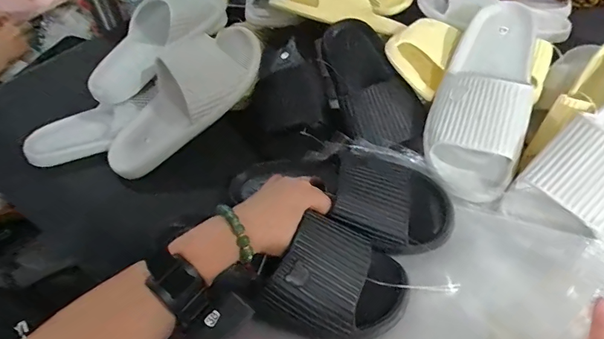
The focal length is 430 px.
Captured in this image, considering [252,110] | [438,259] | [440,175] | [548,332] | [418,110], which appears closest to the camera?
[548,332]

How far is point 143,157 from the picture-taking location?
0.587 metres

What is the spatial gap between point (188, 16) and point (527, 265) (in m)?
0.584

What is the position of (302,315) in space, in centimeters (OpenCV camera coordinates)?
(0.1, 13.4, 39.3)

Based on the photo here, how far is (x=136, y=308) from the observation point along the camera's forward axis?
35.1 centimetres

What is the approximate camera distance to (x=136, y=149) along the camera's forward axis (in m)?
0.600

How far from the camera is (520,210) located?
0.473 metres

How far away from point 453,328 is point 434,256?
0.073 meters

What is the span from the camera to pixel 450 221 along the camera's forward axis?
18.47 inches

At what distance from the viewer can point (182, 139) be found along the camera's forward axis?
1.935 feet

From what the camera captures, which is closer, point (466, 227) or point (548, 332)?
point (548, 332)

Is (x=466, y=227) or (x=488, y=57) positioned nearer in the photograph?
(x=466, y=227)

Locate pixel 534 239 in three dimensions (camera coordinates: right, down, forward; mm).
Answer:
(243, 73, 448)

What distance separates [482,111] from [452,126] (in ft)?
0.122

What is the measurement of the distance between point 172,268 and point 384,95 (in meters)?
0.350

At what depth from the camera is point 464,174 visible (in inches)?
19.70

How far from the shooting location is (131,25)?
69.7 centimetres

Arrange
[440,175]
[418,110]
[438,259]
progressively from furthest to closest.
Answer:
[418,110] > [440,175] > [438,259]

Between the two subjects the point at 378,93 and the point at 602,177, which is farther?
the point at 378,93

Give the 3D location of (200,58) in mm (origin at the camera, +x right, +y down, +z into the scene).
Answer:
(-141, -155, 601)

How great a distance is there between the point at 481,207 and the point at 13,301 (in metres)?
0.785

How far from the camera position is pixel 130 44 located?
2.246ft

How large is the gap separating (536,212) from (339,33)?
366 mm
